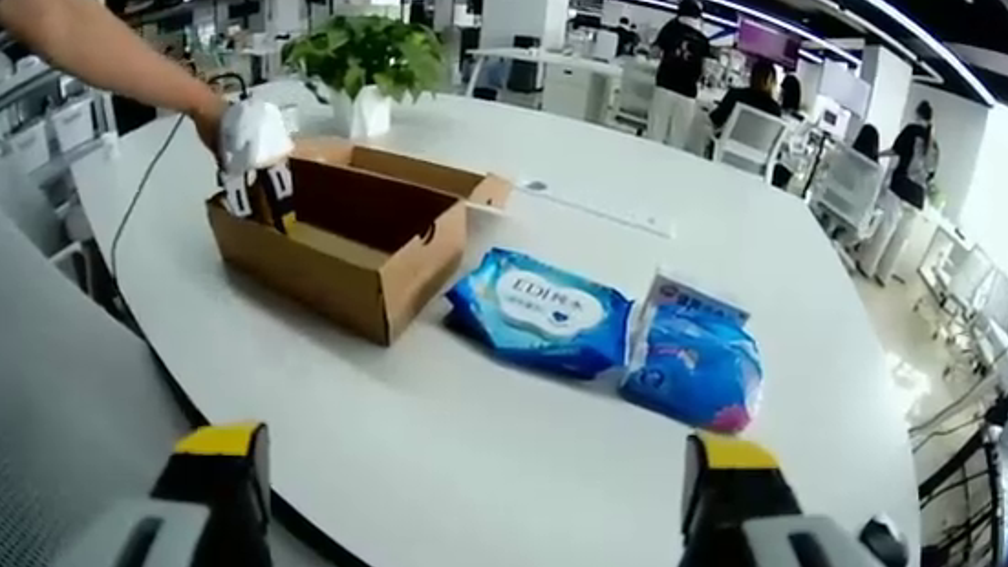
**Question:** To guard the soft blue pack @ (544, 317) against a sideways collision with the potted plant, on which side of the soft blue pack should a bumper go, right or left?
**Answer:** left

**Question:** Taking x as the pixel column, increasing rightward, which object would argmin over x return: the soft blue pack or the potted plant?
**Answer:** the potted plant

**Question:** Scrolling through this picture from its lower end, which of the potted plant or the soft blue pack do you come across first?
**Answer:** the soft blue pack

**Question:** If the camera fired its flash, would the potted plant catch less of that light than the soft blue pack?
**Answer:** yes

